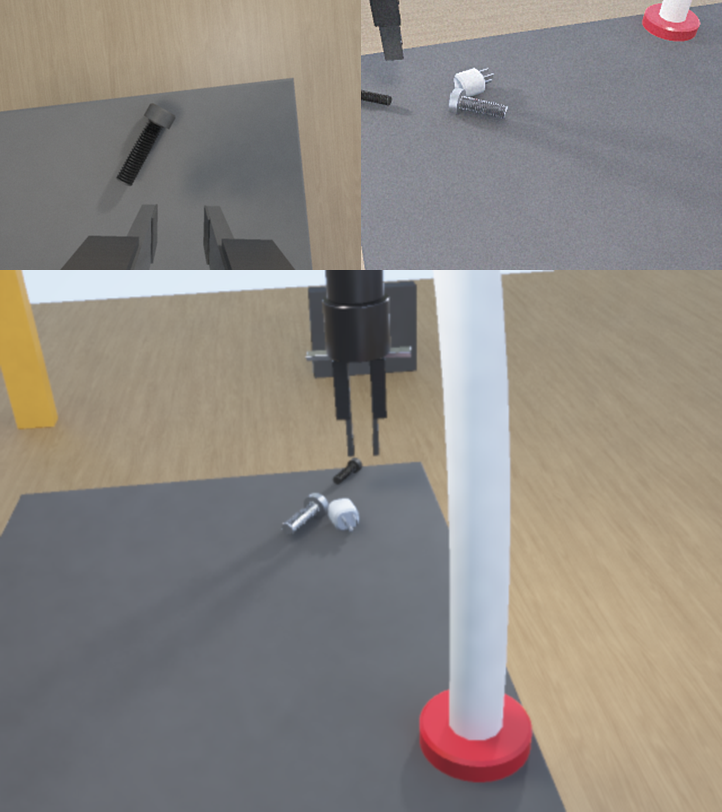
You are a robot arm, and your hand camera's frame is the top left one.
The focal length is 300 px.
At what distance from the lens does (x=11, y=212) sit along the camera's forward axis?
8.02 inches

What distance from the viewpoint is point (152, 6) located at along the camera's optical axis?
41.07 inches

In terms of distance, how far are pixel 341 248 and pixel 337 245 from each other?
1.9 centimetres

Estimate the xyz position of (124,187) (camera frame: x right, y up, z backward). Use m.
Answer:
(-0.038, -0.035, -0.204)

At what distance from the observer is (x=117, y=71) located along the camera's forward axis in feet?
3.44

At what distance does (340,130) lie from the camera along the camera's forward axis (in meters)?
1.06

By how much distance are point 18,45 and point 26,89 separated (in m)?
0.15

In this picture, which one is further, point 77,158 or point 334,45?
point 334,45

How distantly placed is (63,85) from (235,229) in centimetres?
98.3

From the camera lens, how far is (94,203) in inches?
8.03

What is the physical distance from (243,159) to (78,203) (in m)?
0.12

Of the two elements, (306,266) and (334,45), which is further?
(334,45)

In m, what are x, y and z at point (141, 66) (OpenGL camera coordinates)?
(-0.134, 0.239, -1.050)

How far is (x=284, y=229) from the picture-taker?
206mm

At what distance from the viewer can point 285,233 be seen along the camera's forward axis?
0.21 metres

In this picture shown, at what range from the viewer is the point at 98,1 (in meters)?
1.04

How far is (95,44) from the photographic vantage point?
1.05 m

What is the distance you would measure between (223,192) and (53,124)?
0.12m

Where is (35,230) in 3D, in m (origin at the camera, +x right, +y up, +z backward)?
(-0.099, -0.065, -0.204)

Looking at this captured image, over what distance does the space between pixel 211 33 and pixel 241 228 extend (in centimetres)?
94.2
